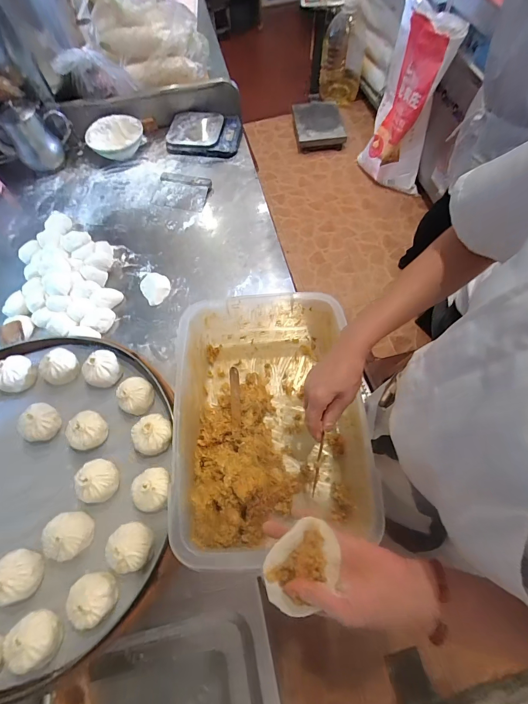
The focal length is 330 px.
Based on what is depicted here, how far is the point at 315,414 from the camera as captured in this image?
0.460 meters

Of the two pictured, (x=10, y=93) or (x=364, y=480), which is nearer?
(x=364, y=480)

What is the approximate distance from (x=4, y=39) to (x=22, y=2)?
0.301 feet

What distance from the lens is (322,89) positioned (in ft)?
7.444

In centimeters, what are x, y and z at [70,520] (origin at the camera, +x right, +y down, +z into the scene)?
(-27.2, 23.7, 46.1)

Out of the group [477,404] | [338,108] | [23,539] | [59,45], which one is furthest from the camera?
[338,108]

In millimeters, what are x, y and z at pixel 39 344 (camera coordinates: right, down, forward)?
(-410, -14, 599)

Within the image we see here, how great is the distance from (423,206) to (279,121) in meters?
1.121

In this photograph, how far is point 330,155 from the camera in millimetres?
2232

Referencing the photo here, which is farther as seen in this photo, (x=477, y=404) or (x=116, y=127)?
(x=116, y=127)

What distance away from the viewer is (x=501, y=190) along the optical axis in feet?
1.123

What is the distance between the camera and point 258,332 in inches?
25.90

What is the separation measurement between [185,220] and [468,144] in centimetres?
85.4

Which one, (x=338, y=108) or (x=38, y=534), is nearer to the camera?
(x=38, y=534)

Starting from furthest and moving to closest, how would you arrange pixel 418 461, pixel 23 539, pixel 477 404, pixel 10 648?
pixel 23 539, pixel 10 648, pixel 418 461, pixel 477 404

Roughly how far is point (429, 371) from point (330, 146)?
7.850ft

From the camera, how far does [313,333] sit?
65.9 centimetres

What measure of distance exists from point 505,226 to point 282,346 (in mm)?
410

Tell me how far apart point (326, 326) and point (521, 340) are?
1.297 feet

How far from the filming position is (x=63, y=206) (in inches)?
34.28

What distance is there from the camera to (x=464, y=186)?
0.367 metres

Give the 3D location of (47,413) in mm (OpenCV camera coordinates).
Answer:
(-349, 99, 530)

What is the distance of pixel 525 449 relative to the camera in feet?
0.711
